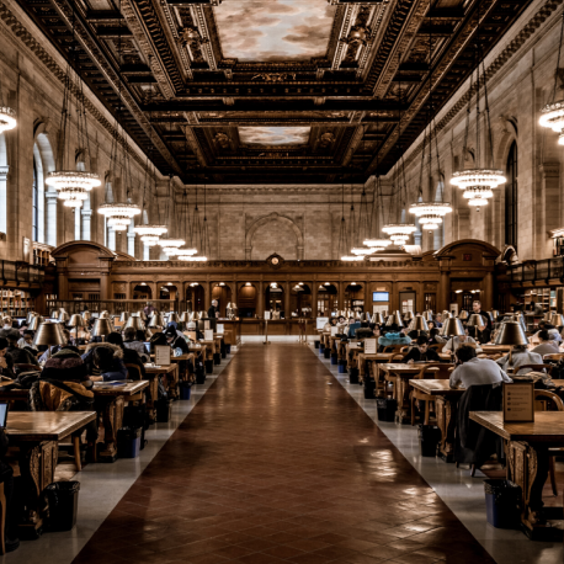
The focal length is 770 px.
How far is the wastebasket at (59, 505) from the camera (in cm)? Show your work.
Edges: (62, 481), (62, 530)
Physical size ≈ 32.2 cm
Size in the image = 530 − 481 = 49 px
Depth = focal length × physical size / size in the image = 770 × 32.2 / 49 = 506.0 cm
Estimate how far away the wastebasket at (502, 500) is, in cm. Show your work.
Edges: (502, 479), (502, 528)
Physical size ≈ 32.1 cm
Size in the image = 528 − 479 = 49 px
Depth = focal length × physical size / size in the image = 770 × 32.1 / 49 = 504.4 cm
